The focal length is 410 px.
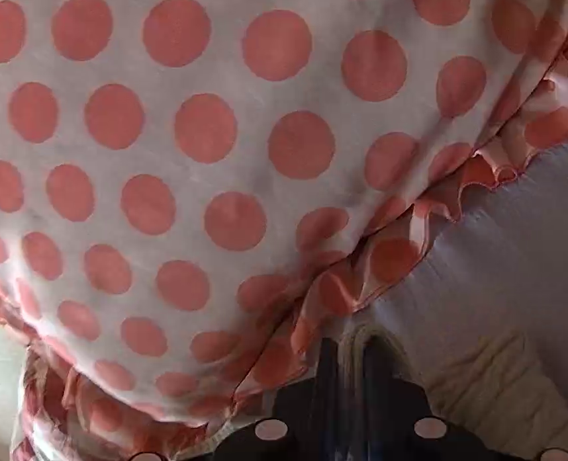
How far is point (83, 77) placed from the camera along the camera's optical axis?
14.4 cm

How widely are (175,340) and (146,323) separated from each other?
17 mm

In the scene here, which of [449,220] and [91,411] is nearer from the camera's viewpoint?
[449,220]

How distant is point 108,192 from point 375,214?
122mm

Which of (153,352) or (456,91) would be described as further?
(153,352)

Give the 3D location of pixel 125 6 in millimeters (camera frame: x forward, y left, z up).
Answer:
(133, 65, 86)

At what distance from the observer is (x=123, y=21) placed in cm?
13.6

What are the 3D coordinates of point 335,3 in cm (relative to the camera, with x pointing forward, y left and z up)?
(13.6, -1.6, 8.5)

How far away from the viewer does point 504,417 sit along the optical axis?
0.360 feet

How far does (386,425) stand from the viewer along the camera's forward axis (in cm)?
8.1

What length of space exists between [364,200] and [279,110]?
5.5 centimetres

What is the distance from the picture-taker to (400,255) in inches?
7.76

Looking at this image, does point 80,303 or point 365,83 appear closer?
point 365,83

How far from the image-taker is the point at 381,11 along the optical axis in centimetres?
13.7

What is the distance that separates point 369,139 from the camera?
159 millimetres

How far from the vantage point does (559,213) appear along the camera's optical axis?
0.132 metres

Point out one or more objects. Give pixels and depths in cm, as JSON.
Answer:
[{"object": "dotted pillow", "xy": [192, 95], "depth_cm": 15.1}]

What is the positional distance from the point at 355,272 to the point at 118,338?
0.438 feet
